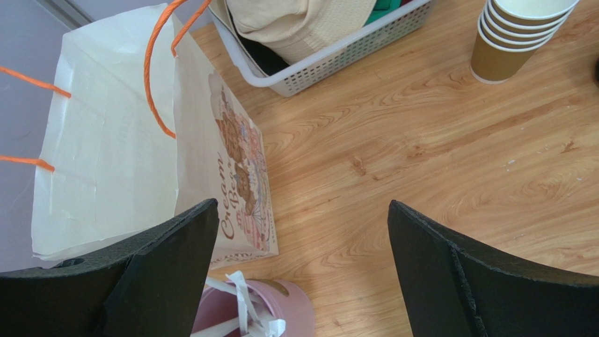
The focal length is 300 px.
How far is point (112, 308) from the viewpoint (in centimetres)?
6.7

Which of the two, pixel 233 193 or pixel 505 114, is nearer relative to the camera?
pixel 233 193

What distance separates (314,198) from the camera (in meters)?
0.467

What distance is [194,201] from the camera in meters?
0.230

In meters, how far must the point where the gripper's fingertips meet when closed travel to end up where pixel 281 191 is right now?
0.334

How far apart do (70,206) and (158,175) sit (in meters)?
0.131

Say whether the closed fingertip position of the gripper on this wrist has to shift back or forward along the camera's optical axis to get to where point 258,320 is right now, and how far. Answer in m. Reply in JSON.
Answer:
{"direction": "forward", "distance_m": 0.121}

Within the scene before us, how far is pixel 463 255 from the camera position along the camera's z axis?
0.264ft

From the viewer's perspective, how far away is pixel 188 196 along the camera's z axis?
8.74 inches

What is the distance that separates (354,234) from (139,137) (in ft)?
1.015

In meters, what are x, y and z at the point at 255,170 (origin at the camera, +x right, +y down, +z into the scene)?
(-0.068, -0.001, 0.430)

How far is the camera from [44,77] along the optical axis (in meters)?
0.445

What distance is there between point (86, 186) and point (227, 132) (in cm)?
14.4

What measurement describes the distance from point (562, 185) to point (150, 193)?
20.74 inches

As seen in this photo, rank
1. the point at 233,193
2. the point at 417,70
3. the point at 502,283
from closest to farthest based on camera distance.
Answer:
1. the point at 502,283
2. the point at 233,193
3. the point at 417,70

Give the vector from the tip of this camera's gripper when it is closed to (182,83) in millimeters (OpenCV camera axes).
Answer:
(-101, -93, 105)

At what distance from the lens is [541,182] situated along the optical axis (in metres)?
0.403

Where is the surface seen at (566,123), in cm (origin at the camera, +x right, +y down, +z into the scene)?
(36.7, -6.7, 42.0)

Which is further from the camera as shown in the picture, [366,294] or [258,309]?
[366,294]

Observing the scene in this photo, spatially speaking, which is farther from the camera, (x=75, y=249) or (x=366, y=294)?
(x=366, y=294)

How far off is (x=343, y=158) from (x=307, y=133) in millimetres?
76

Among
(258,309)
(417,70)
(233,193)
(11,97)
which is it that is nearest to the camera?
(258,309)

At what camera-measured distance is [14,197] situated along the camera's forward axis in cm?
34.4

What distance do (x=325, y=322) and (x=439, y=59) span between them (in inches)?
17.35

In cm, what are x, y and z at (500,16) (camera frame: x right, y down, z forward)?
(22.7, -17.9, 34.8)

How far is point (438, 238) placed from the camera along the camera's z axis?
0.095 metres

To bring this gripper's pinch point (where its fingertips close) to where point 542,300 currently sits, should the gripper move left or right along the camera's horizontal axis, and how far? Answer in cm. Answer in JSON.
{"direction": "right", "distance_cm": 4.3}
